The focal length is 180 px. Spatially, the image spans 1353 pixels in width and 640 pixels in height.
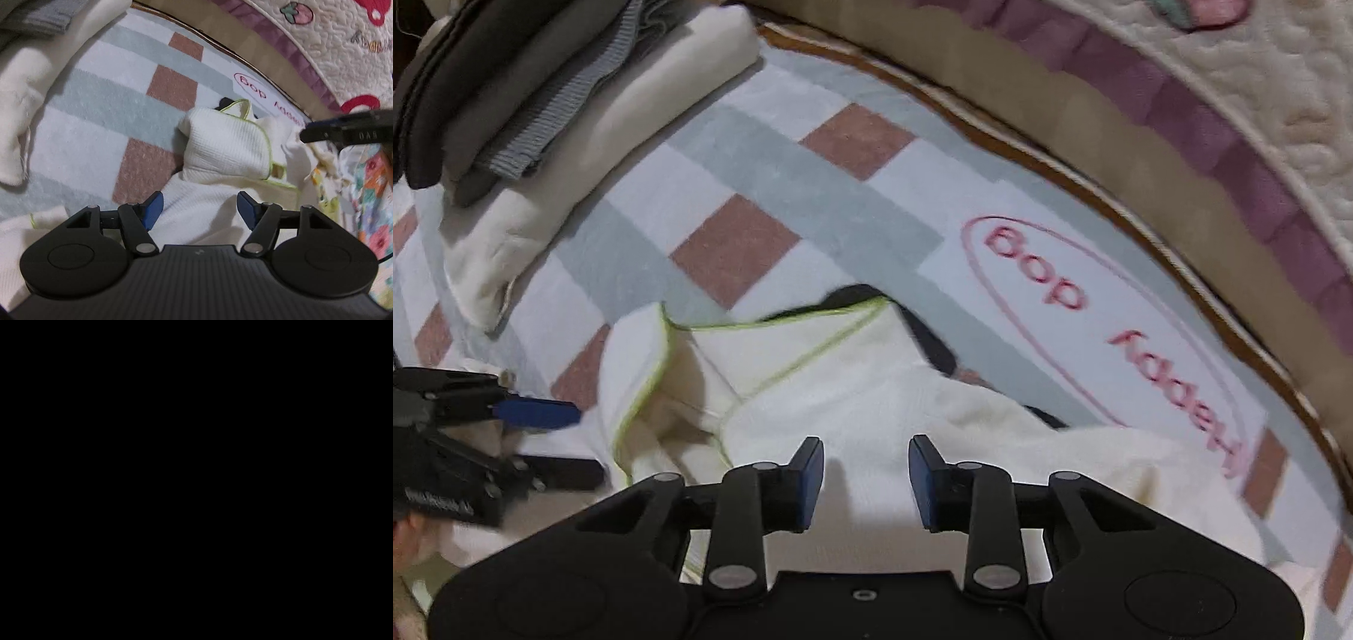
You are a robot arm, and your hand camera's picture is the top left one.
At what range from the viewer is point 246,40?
1.233 ft

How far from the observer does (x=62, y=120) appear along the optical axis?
14.5 cm

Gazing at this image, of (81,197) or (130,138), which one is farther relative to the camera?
(130,138)

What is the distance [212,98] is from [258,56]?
9.66 inches

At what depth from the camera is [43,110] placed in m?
0.134

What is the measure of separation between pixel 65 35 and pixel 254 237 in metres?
0.224

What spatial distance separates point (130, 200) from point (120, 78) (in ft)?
0.489

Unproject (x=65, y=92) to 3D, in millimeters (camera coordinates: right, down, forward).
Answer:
(-147, -66, 155)

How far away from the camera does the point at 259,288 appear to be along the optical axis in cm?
4.1

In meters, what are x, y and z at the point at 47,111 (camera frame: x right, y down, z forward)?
(-0.155, -0.042, 0.137)

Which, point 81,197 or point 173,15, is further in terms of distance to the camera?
point 173,15

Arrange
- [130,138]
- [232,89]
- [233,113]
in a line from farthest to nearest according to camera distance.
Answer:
[232,89]
[233,113]
[130,138]

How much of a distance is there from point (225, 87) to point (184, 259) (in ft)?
1.013

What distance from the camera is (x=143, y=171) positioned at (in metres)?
0.176

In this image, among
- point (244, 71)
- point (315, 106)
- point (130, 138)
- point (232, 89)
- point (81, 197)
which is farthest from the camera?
point (315, 106)

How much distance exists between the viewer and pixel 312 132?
19.5 centimetres

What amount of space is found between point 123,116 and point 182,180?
3.77 inches

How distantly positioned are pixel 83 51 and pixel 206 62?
22.4cm

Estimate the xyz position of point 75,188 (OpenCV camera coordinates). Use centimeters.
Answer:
(-10.8, 3.1, 13.2)

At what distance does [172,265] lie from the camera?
53mm

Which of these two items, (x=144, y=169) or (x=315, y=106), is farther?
(x=315, y=106)

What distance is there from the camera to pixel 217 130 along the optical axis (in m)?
0.171

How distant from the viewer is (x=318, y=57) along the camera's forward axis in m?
0.365
